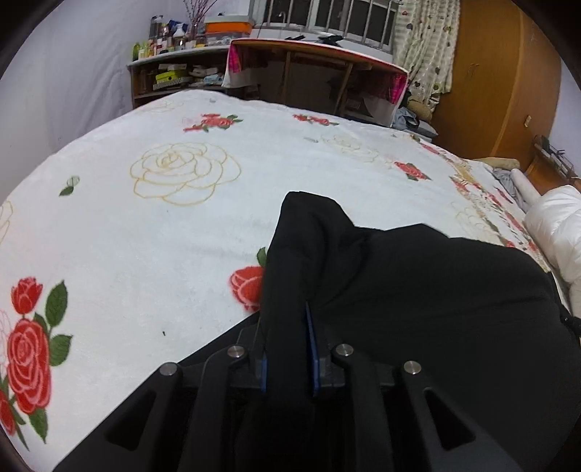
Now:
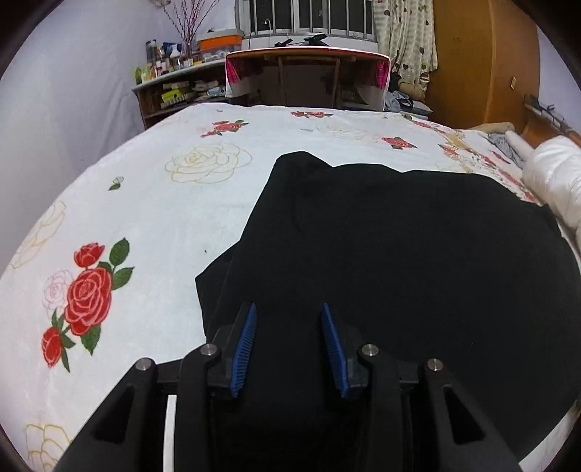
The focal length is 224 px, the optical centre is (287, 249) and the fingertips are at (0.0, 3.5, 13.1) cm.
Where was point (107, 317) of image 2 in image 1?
[50, 402]
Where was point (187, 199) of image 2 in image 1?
[148, 227]
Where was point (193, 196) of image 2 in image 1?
[157, 224]
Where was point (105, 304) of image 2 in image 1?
[45, 382]
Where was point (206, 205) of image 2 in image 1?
[171, 244]
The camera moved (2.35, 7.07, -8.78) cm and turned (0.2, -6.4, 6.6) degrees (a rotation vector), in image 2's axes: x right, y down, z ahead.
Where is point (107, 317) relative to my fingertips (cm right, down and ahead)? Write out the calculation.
In image 1: (50, 402)
Lens distortion: too large to triangulate
Depth ≈ 16.7 cm
Right of the camera ≈ -18.6 cm
Down from the camera ≈ 7.0 cm
From the fingertips = (right, down, depth) - fingertips = (-18.6, 7.0, 16.7) - (0.0, 3.5, 13.1) = (-18.6, 3.5, 3.6) cm
Between the fingers? no
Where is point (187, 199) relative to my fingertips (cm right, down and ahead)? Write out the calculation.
In image 1: (148, 227)
Lens distortion: too large to triangulate
Depth ≈ 31.1 cm
Right of the camera ≈ -15.3 cm
Down from the camera ≈ -7.7 cm
From the fingertips = (right, down, depth) - fingertips = (-15.3, -7.7, 31.1) - (0.0, 3.5, 13.1) = (-15.3, -11.2, 18.0) cm
Between the fingers? no
